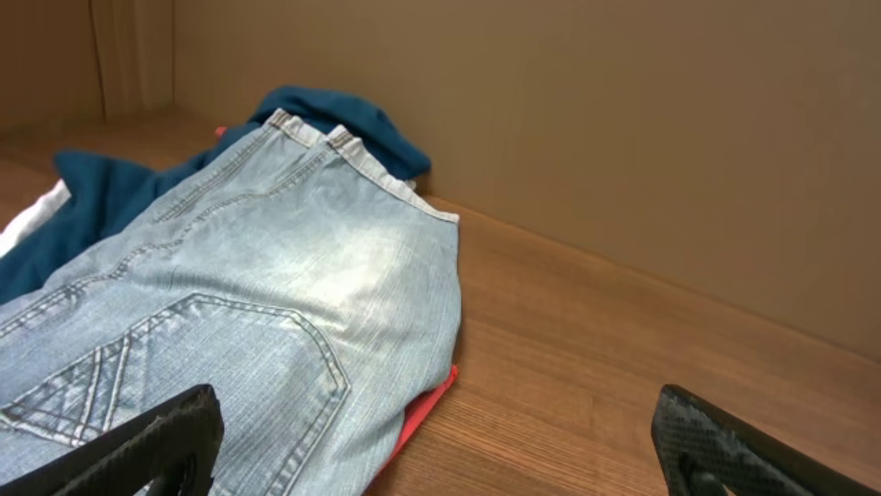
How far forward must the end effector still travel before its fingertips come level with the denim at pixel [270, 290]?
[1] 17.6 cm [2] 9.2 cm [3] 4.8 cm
[1] 17.6 cm
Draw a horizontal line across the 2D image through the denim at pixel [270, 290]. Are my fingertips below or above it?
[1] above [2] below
[2] below
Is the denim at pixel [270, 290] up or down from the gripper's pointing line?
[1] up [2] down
[2] down
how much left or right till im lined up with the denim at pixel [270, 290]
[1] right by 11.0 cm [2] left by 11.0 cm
[2] left by 11.0 cm
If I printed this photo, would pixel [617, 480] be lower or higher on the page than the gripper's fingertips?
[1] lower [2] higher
[1] lower
